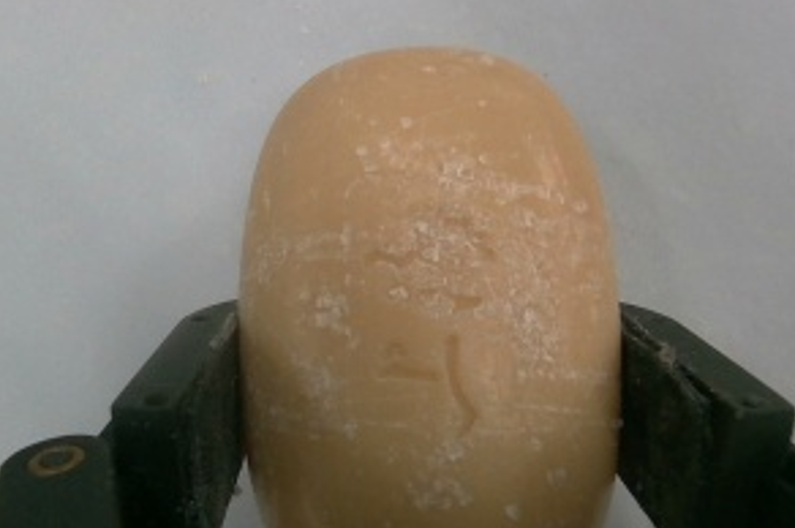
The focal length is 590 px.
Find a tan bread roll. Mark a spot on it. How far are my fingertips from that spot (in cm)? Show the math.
Where the fingertips would meet: pixel (421, 347), depth ≈ 11.2 cm
Tan bread roll: pixel (428, 330), depth ≈ 7.3 cm
Ahead = object depth - fingertip depth = 7.3 - 11.2 = -3.9 cm
Right of the fingertips ≈ -0.2 cm
Down from the fingertips ≈ -0.4 cm
Straight-line distance = √(ahead² + right² + down²) = √((-3.9)² + (-0.2)² + (-0.4)²) = 3.9 cm
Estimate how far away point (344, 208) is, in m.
0.076
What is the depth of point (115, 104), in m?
0.127
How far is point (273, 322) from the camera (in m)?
0.078
